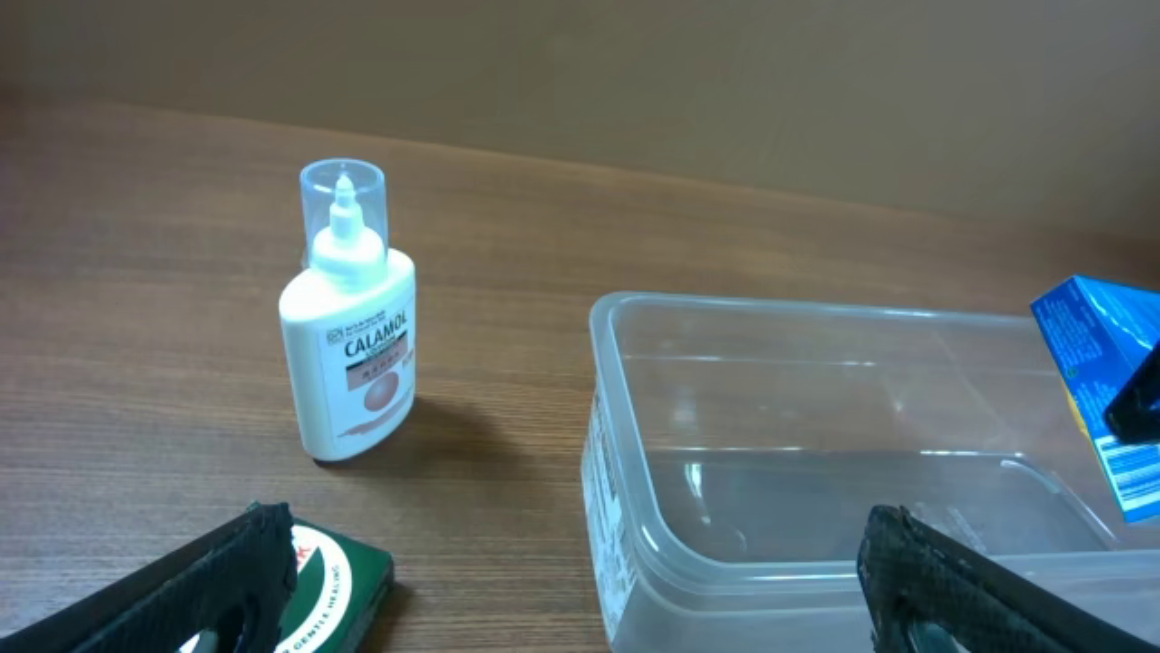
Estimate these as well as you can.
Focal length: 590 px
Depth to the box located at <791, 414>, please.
about 300 millimeters

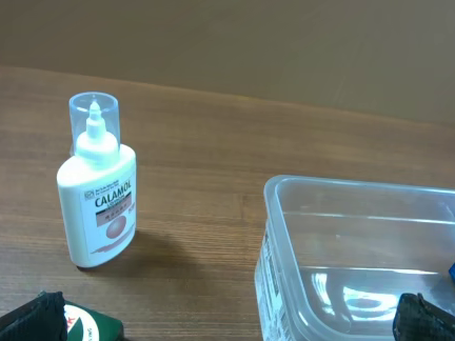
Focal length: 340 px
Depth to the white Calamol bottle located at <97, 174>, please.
about 229 millimeters

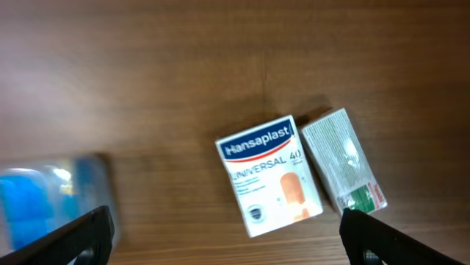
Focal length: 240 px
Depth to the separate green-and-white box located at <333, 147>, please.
about 248 millimeters

